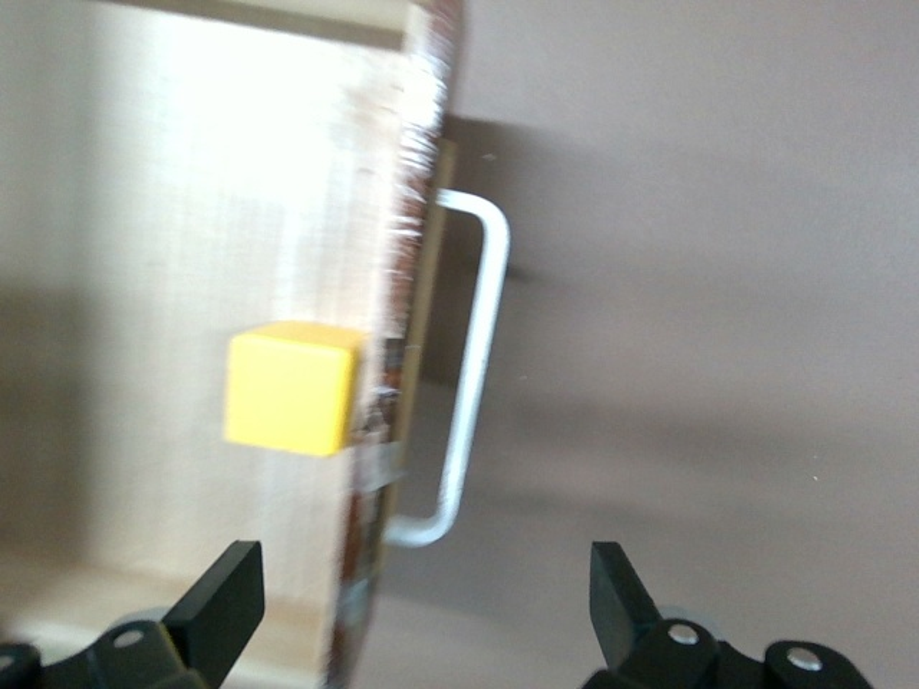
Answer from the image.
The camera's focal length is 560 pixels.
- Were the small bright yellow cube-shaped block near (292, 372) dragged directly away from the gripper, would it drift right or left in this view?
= left
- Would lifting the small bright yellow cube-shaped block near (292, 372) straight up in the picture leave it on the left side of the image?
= yes
